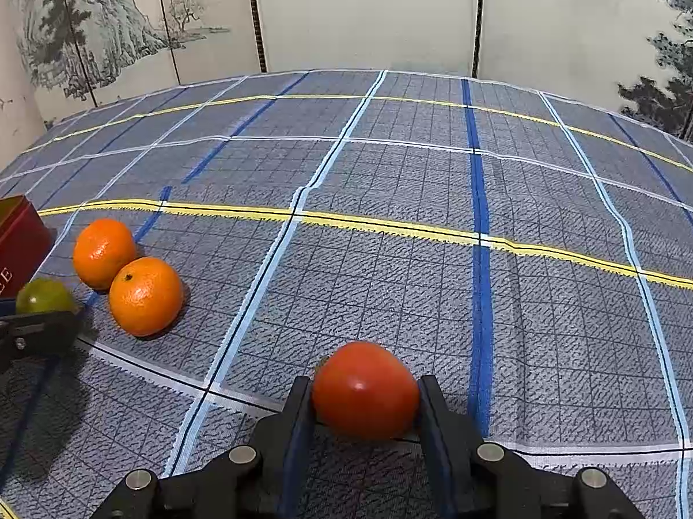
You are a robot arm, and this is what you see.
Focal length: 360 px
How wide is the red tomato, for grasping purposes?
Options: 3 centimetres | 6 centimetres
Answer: 3 centimetres
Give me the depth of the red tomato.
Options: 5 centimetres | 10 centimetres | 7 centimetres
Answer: 10 centimetres
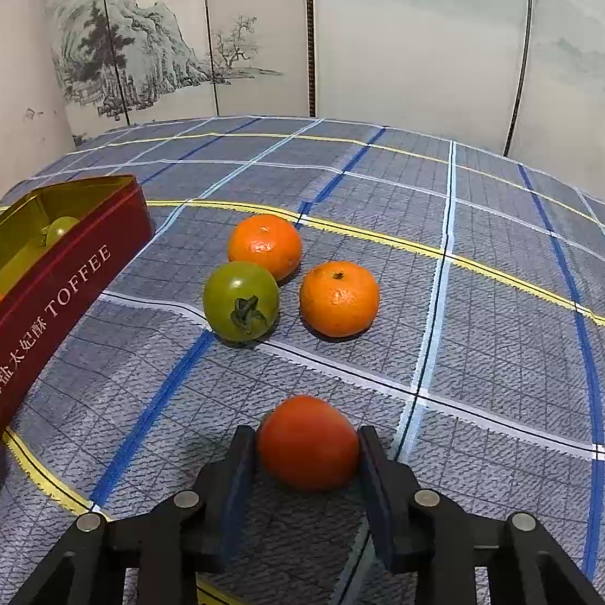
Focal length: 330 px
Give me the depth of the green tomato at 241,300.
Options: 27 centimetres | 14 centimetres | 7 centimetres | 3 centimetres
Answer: 14 centimetres
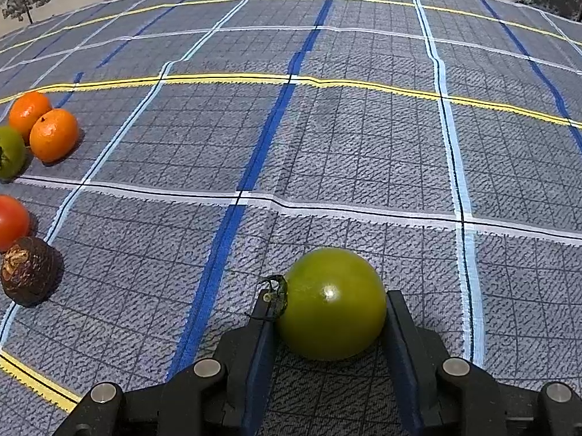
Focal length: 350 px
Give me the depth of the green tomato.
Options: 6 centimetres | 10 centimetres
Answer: 10 centimetres
